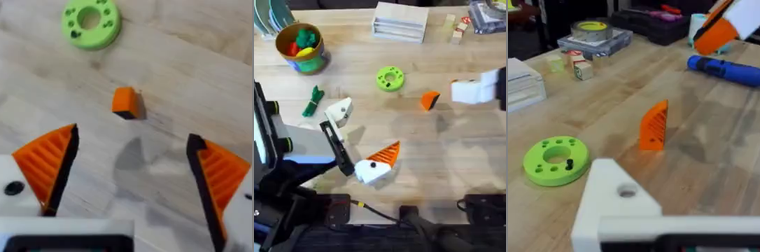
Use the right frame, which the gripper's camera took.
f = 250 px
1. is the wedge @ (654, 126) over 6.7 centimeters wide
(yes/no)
no
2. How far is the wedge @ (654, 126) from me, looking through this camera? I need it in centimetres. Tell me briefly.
Around 39.9 centimeters.
